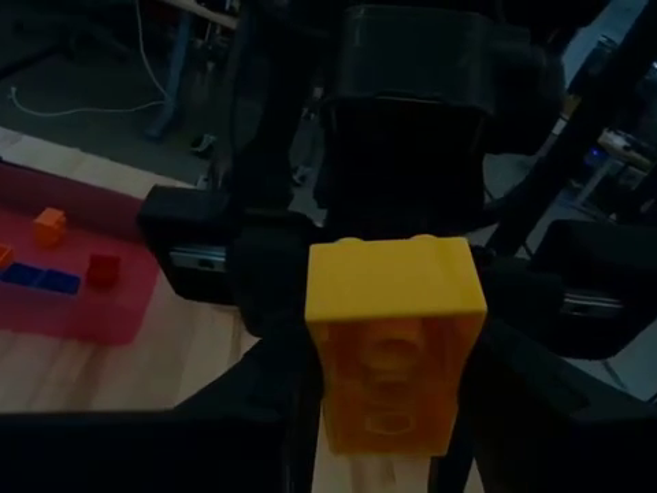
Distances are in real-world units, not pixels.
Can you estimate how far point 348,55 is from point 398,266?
7.0 cm

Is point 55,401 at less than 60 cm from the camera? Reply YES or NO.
YES

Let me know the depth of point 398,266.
8.5 cm

